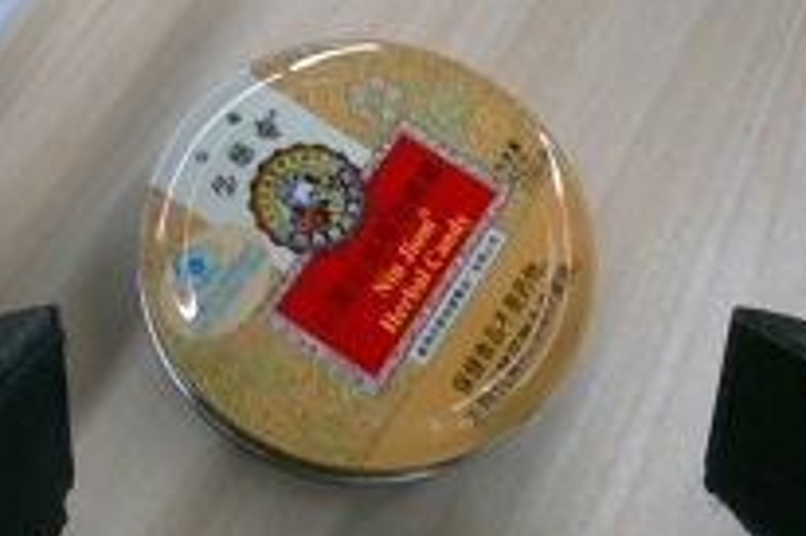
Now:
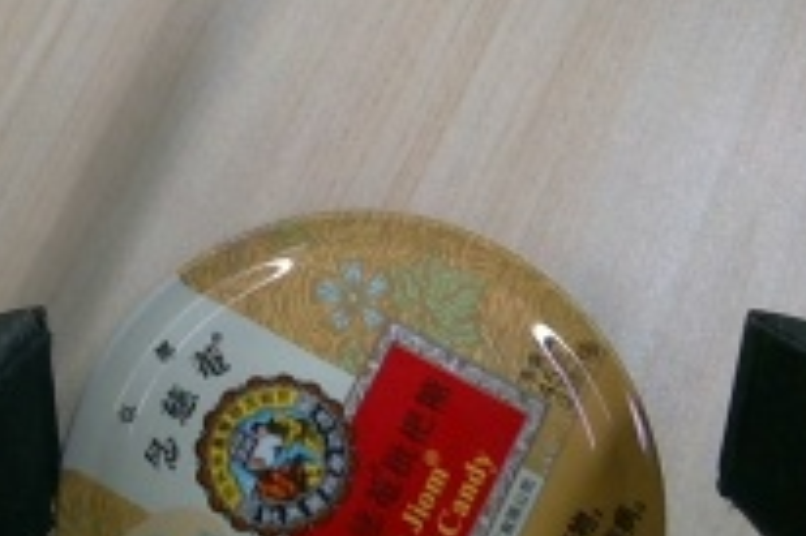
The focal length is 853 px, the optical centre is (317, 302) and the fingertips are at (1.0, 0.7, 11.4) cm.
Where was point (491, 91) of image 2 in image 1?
[488, 13]
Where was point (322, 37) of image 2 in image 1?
out of view
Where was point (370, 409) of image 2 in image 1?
[381, 174]
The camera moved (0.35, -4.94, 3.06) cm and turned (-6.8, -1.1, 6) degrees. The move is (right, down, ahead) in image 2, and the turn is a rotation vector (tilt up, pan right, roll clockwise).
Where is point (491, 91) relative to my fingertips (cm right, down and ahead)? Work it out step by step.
Same point in image 1: (488, 13)
Lens distortion: small
With the camera's turn undone = (488, 13) rotated by (6.8, 1.1, -6) degrees = (476, -125)
Disparity in y = -125 - 91 = -216 px
Pixels from centre = -125 - 302 = -427 px
Depth = (focal length * move down - pixels from centre * move ahead) / disparity = (853 * (-4.94) - (-427) * 3.06) / (-216) = (-4213.82 - (-1306.62)) / (-216) = -2907.2 / (-216) = 13.5 cm
Right of the camera = (x - centre x) * depth / focal length = (491 - 317) * 13.5 / 853 = 2.8 cm
Down from the camera = (y - centre y) * depth / focal length = (91 - 302) * 13.5 / 853 = -3.3 cm
Offset = (right, down, depth) - fingertips = (2.8, -3.3, 13.5) - (1.0, 0.7, 11.4) = (1.8, -4.0, 2.1) cm
Would the fingertips close on that exact spot? no
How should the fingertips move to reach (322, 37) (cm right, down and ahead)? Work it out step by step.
Same point in image 1: out of view, so can't triangulate
Estimated depth ~ 13.4 cm
Right of the camera = (x - centre x) * depth / focal length = (322 - 317) * 13.4 / 853 = 0.1 cm
Down from the camera = (y - centre y) * depth / focal length = (37 - 302) * 13.4 / 853 = -4.2 cm
Offset = (right, down, depth) - fingertips = (0.1, -4.2, 13.4) - (1.0, 0.7, 11.4) = (-0.9, -4.9, 2.0) cm
Would the fingertips close on that exact spot? no
